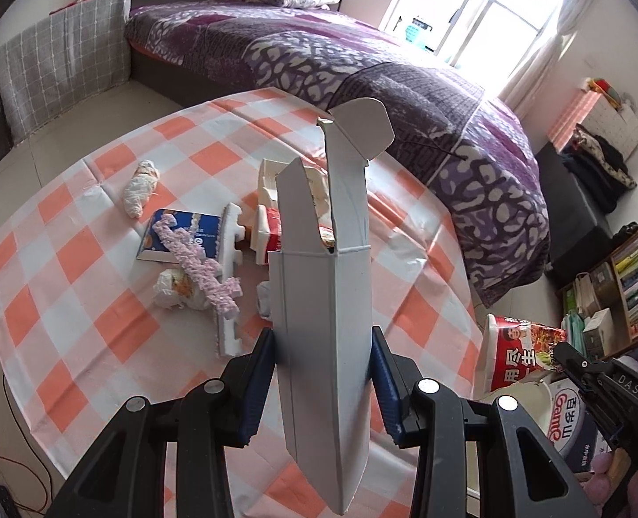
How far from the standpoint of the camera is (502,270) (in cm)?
44.9

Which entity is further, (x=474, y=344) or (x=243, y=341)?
(x=474, y=344)

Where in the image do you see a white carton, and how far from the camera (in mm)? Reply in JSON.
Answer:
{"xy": [327, 311], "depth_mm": 90}

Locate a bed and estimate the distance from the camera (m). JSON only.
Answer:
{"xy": [350, 59], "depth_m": 0.502}

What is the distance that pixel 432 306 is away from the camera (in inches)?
12.38

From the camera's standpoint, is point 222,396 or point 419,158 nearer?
point 222,396

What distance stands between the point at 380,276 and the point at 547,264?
1215mm

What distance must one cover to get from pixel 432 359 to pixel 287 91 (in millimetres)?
602

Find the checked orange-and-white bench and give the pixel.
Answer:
(85, 259)

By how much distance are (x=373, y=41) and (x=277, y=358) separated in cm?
124.6

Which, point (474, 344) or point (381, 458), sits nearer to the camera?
point (381, 458)

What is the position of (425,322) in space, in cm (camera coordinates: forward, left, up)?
(30.1, -12.8, -7.5)

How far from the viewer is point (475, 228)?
0.470 metres

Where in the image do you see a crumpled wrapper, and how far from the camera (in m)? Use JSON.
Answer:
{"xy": [140, 188], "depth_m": 0.255}

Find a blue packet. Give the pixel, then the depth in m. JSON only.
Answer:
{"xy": [208, 230], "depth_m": 0.261}

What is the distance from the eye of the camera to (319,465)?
0.093 metres

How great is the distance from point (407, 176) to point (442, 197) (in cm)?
8.9

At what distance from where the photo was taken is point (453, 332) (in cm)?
30.4

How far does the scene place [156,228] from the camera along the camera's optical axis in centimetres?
23.3

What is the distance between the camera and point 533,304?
0.811m

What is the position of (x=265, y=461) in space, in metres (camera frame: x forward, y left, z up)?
(0.181, 0.046, -0.171)

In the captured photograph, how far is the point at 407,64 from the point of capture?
70.4cm
